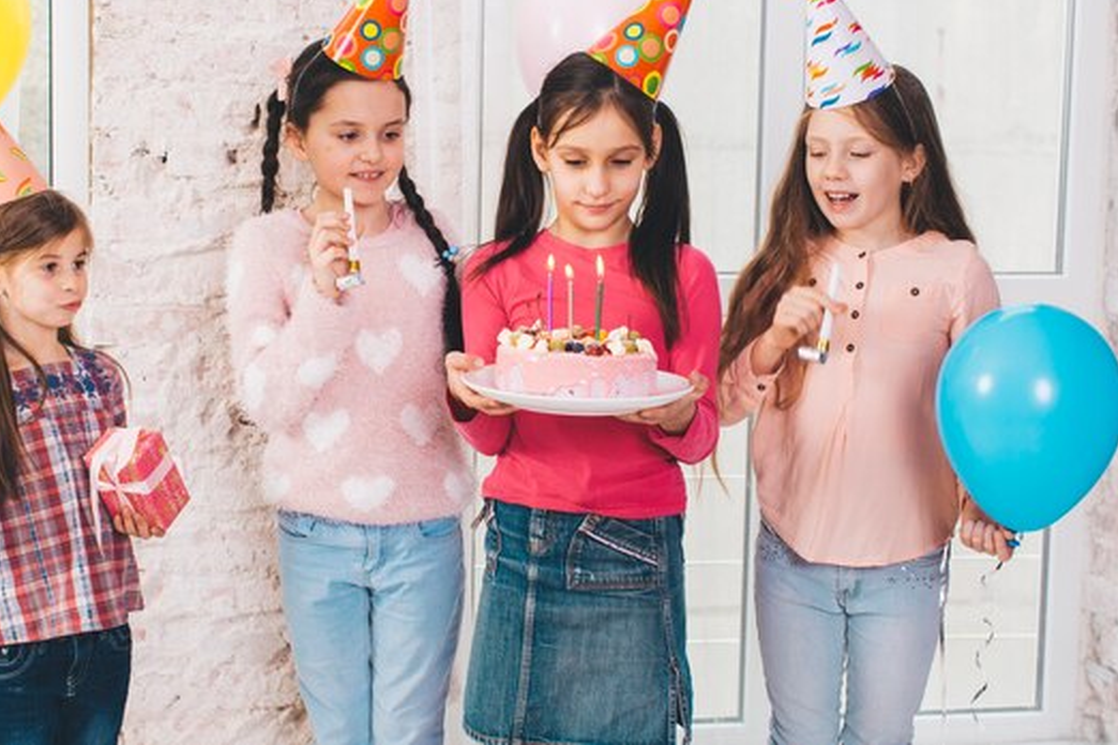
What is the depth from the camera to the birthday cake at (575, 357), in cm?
158.1
